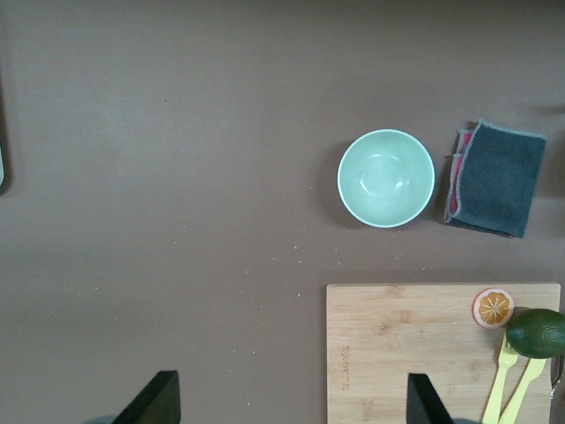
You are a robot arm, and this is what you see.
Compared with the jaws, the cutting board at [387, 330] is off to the right.
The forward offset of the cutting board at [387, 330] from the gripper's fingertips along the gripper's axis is 0.368 metres.
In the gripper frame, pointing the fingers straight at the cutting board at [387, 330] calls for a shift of 0.106 metres right and 0.108 metres down.
